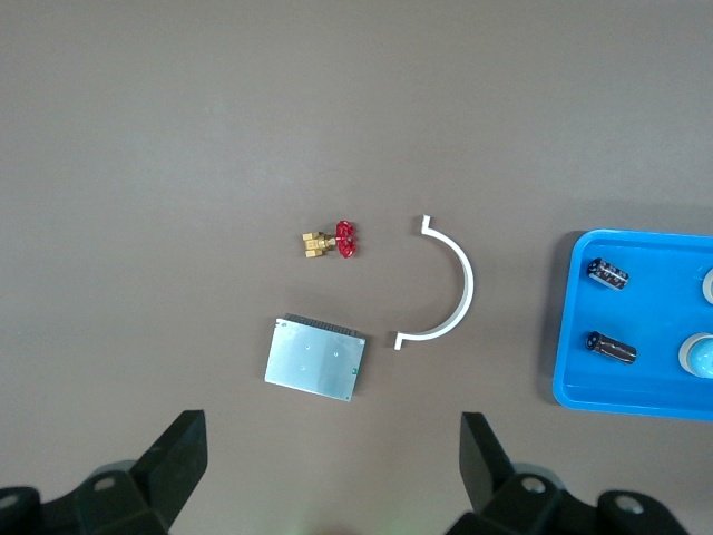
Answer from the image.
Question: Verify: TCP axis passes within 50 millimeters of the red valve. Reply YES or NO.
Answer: NO

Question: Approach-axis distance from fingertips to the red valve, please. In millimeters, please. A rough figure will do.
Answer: 435 millimeters

